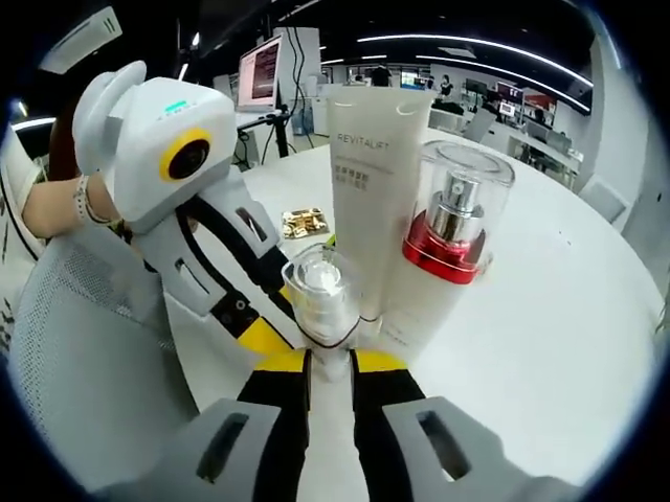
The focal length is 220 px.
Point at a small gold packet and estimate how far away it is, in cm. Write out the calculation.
Pixel: (300, 224)
Edge pixels: (283, 226), (324, 220)
Apparent size = √((324 - 283)² + (226 - 220)²) = 41 px
Physical size ≈ 6.2 cm
Depth = focal length × physical size / apparent size = 220 × 6.2 / 41 = 33.3 cm
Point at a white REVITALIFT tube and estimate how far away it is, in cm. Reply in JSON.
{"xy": [378, 124], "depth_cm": 8.3}
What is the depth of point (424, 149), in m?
0.075
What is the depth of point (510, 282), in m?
0.214
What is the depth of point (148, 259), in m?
0.094
